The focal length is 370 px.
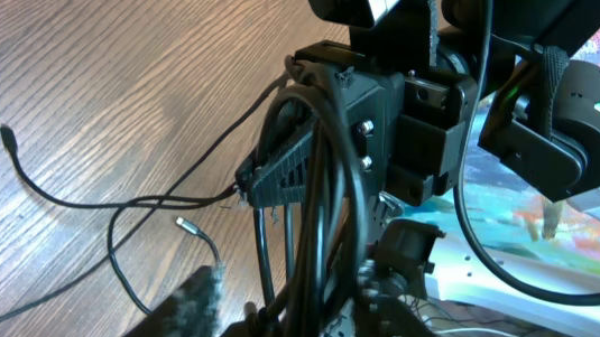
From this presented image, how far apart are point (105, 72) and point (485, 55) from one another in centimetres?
41.6

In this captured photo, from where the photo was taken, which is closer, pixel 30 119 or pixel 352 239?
pixel 352 239

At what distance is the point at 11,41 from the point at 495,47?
0.470m

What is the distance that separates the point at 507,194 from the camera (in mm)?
1108

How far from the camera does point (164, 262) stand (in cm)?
42.2

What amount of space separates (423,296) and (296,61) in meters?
0.330

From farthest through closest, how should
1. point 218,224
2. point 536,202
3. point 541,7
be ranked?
point 536,202
point 218,224
point 541,7

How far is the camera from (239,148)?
20.28 inches

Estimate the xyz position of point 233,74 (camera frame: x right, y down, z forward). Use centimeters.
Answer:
(-10.0, -14.1, 54.1)

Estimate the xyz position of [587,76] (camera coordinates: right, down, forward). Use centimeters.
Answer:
(17.9, -5.7, 22.8)

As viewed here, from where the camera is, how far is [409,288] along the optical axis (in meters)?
0.421

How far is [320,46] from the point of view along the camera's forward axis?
212mm

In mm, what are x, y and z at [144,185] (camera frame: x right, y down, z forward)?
(-186, 20, 429)

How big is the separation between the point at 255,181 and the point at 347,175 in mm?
69

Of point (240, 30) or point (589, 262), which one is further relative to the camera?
point (589, 262)

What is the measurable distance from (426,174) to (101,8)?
1.519 feet

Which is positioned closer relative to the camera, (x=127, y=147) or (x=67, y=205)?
(x=67, y=205)

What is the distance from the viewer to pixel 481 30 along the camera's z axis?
200mm

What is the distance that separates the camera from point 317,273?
9.3 cm

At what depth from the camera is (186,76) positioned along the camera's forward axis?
49.5 centimetres

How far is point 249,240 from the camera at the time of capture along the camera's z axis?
0.491 meters

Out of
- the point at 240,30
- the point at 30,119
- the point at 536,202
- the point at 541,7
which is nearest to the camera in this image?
the point at 541,7

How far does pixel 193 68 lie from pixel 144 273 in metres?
0.278
